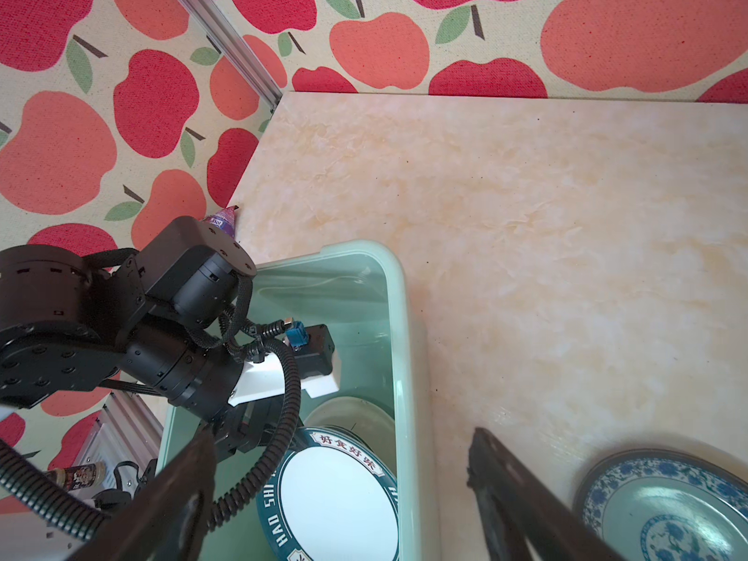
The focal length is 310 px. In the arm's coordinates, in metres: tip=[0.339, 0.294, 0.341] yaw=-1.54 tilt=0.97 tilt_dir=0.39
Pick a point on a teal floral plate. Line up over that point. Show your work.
Teal floral plate: at (668, 507)
Where the gripper would land: (468, 429)
Offset right in the picture ≈ 0.155 m
Offset up in the picture ≈ -0.055 m
Picture right, in the arm's axes = (cos(yaw), sin(yaw)) = (cos(-1.54), sin(-1.54)) = (0.031, -1.000)
Picture up, in the arm's axes = (-sin(yaw), cos(yaw)) = (1.000, 0.031)
Move = offset right * picture right + offset up * picture up = 0.155 * (0.031, -1.000) + (-0.055) * (1.000, 0.031) = (-0.050, -0.157) m
Goal = tip + move = (0.339, 0.294) + (-0.050, -0.157) = (0.289, 0.137) m
Distance to move = sqrt((-0.050)^2 + (-0.157)^2) = 0.165 m
Lined up before moving (within 0.02 m)? 0.165 >= 0.02, so no
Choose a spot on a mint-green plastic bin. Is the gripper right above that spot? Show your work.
Mint-green plastic bin: at (350, 277)
Where the gripper would land: (468, 429)
Offset right in the picture ≈ -0.079 m
Offset up in the picture ≈ 0.135 m
Picture right, in the arm's axes = (cos(yaw), sin(yaw)) = (cos(-1.54), sin(-1.54)) = (0.031, -1.000)
Picture up, in the arm's axes = (-sin(yaw), cos(yaw)) = (1.000, 0.031)
Move = offset right * picture right + offset up * picture up = -0.079 * (0.031, -1.000) + 0.135 * (1.000, 0.031) = (0.133, 0.083) m
Goal = tip + move = (0.339, 0.294) + (0.133, 0.083) = (0.472, 0.377) m
Distance to move = sqrt(0.133^2 + 0.083^2) = 0.157 m
Lined up (within 0.02 m)? 0.157 >= 0.02, so no
